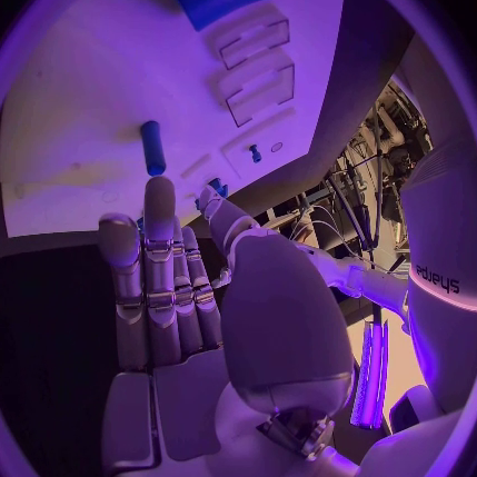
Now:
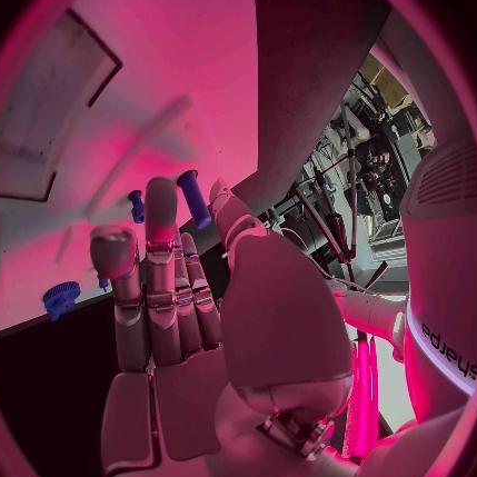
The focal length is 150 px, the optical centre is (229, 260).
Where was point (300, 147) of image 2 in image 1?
[338, 141]
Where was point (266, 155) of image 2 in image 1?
[315, 144]
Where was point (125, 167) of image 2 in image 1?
[256, 131]
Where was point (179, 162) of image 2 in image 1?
[276, 138]
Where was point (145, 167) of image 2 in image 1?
[263, 134]
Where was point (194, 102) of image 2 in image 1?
[294, 111]
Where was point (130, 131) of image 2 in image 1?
[268, 116]
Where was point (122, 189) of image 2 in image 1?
[248, 142]
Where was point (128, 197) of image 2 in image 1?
[247, 148]
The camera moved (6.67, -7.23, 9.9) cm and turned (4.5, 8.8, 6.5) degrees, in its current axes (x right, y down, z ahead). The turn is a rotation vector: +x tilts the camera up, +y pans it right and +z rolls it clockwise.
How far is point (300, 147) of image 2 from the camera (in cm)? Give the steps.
In image 1: (338, 141)
Lens distortion: too large to triangulate
Depth by eye ~ 22.4 cm
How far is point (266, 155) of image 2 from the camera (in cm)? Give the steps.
In image 1: (315, 144)
Lens distortion: too large to triangulate
Depth by eye ~ 19.7 cm
